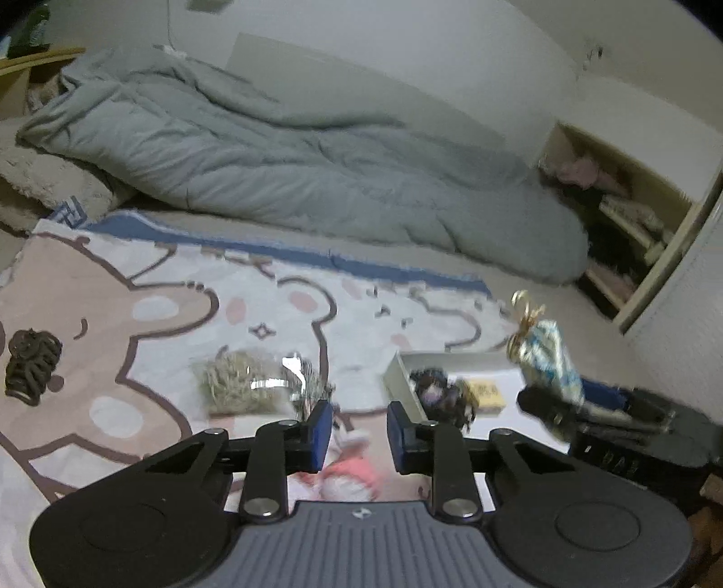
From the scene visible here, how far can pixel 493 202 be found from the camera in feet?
3.405

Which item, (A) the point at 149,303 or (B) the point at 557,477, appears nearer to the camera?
(B) the point at 557,477

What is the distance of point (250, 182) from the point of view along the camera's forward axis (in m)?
0.620

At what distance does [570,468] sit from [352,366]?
0.394 meters

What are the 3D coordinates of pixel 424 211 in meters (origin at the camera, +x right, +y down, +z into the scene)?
(0.164, -0.307, 0.823)

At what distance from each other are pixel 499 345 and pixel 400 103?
95.5 cm

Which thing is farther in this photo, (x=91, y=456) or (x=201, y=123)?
(x=201, y=123)

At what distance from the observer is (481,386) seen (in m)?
0.480

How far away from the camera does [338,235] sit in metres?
0.739

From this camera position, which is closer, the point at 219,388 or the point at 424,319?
the point at 219,388

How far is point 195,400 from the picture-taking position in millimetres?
329

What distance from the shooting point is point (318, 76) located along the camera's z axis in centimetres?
89.0

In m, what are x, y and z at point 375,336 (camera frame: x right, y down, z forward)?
(0.022, 0.009, 0.521)

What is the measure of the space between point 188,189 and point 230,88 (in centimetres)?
42.5

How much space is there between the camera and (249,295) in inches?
18.50

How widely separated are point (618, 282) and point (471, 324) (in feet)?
3.109

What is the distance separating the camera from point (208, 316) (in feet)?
1.376

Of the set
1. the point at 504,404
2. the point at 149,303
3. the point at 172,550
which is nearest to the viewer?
the point at 172,550

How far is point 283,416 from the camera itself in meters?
0.358

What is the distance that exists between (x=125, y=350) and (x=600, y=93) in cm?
185.2

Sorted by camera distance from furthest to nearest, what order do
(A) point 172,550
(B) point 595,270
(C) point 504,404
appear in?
(B) point 595,270 → (C) point 504,404 → (A) point 172,550

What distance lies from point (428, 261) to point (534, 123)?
1091 millimetres

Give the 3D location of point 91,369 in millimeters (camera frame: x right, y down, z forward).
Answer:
(-309, 44, 293)
